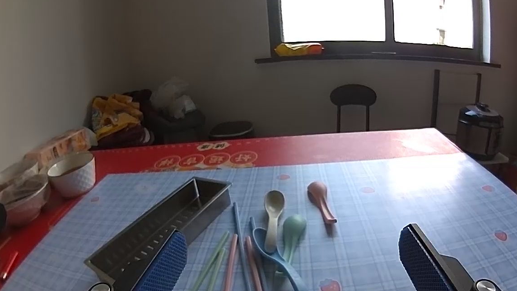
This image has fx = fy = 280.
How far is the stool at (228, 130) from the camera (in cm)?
149.5
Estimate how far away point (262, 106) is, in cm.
153.0
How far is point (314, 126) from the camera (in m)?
1.574
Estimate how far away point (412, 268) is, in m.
0.093
